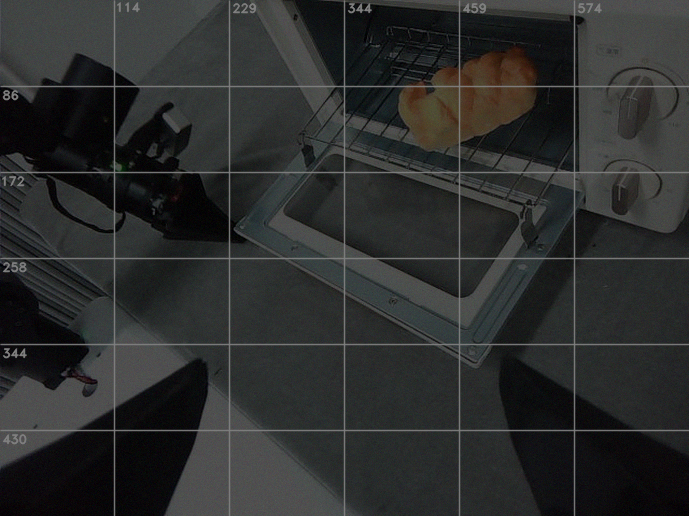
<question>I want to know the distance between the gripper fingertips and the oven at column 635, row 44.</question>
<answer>~23.8 cm.</answer>
